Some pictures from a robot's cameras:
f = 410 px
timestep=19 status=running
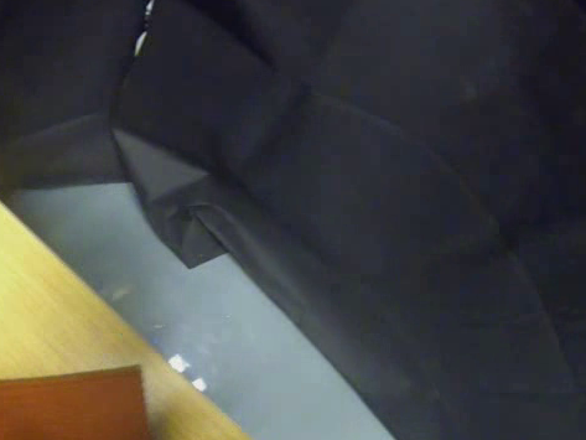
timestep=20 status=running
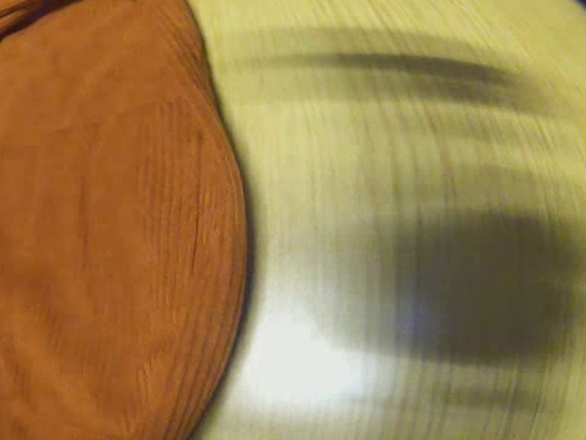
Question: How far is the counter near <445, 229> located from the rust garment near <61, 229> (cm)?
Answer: roughly 14.1 centimetres

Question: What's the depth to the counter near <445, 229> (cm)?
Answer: roughly 12.4 centimetres

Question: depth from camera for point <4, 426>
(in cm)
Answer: roughly 11.0 centimetres

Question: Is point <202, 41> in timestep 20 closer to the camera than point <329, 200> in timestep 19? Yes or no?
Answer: yes

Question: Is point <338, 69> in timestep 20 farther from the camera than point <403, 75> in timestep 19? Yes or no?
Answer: no

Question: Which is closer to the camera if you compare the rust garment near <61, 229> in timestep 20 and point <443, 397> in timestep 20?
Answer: point <443, 397> in timestep 20

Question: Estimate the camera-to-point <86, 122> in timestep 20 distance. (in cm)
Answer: roughly 15.4 centimetres

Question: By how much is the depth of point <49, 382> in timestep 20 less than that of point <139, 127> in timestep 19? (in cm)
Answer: 65.7 centimetres

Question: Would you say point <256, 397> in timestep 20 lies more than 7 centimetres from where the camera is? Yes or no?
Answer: yes

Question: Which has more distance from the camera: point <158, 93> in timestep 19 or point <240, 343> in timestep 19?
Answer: point <240, 343> in timestep 19

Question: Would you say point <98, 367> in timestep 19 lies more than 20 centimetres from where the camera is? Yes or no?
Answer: no

